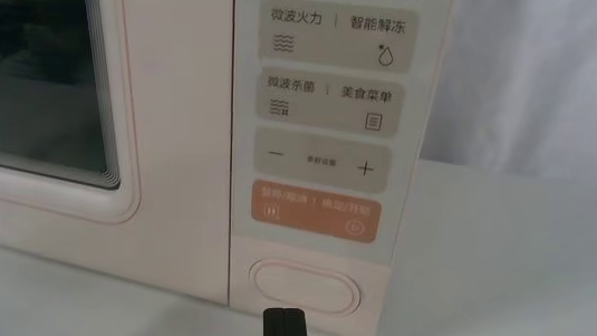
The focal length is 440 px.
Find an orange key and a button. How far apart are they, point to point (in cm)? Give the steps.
Orange key: pixel (310, 217), depth ≈ 20.5 cm
Button: pixel (306, 284), depth ≈ 22.4 cm
Difference in the image plane ≈ 3.6 cm
Depth difference = 22.4 − 20.5 = 1.9 cm
Distance = √(difference in the image plane² + depth difference²) = √(3.6² + 1.9²) = 4.1 cm
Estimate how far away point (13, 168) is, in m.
0.26
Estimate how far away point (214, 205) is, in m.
0.22
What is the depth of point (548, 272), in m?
0.31
